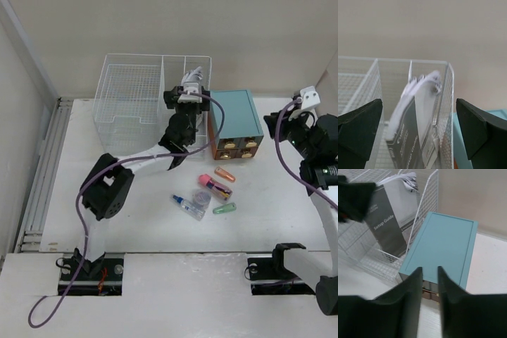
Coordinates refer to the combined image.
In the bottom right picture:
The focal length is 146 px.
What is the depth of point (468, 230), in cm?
42.4
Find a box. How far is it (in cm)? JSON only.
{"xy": [443, 244], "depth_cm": 39.6}
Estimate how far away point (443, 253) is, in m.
0.381
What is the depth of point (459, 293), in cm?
8.0
